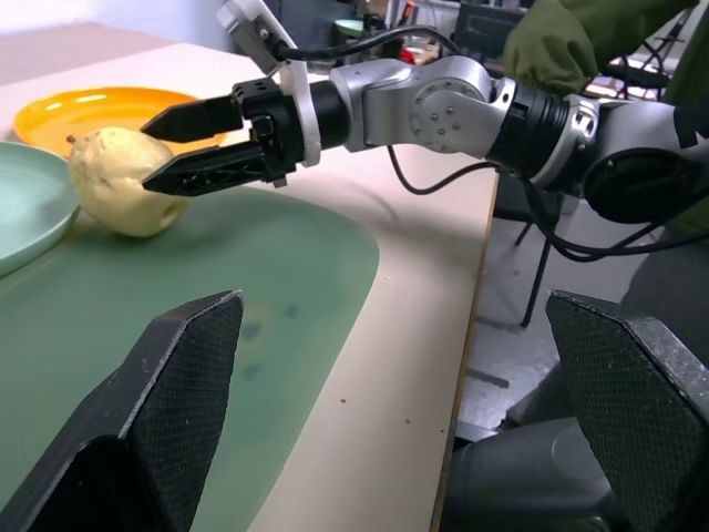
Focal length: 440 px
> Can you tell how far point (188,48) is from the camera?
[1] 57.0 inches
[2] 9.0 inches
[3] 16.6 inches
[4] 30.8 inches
4
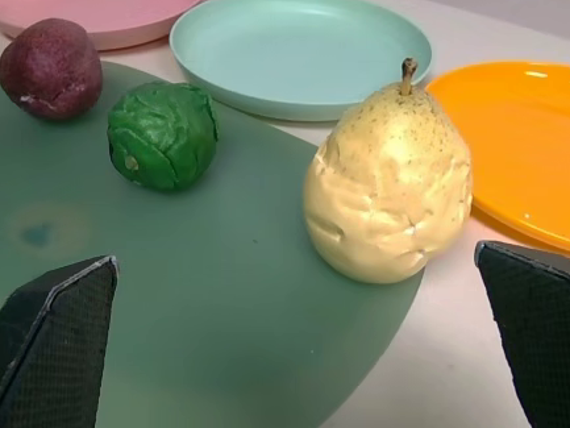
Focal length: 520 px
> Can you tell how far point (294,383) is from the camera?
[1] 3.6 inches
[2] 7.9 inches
2
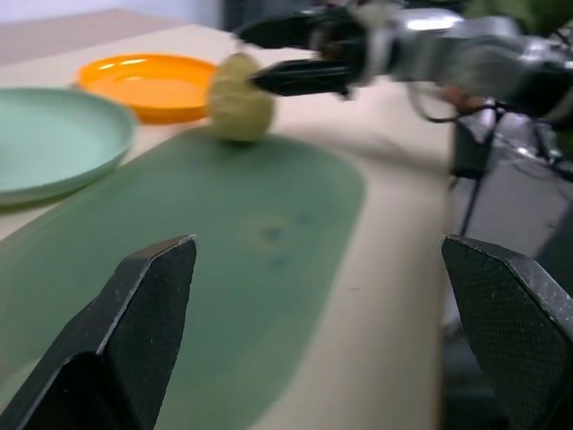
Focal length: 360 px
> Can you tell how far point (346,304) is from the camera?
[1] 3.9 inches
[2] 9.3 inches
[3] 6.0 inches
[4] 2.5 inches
2
